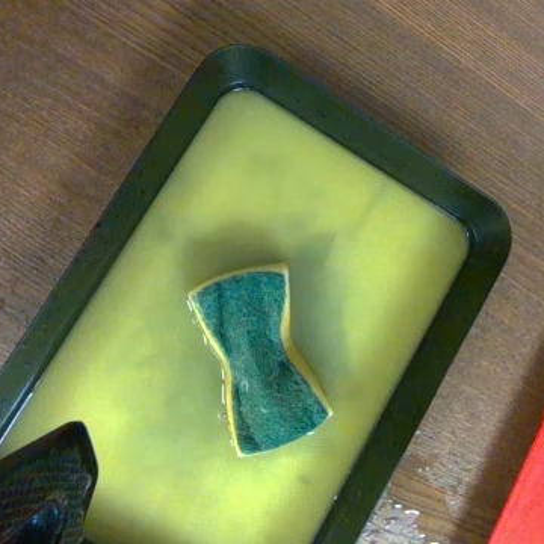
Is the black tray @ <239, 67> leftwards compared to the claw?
Yes
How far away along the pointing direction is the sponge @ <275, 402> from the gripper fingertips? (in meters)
Around 0.123 meters
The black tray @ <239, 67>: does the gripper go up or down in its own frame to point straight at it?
Up
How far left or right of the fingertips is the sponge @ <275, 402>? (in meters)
0.032 meters to the left
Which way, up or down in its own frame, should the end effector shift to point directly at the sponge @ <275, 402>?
Down
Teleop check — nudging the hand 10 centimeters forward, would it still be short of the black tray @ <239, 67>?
Yes
